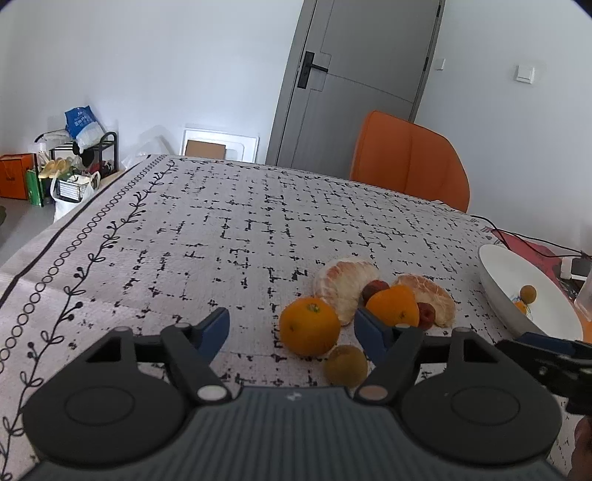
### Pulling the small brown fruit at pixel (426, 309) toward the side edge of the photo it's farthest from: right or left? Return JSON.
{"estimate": "left"}

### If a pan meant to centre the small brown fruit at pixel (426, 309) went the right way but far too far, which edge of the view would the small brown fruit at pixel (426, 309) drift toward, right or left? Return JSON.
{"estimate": "left"}

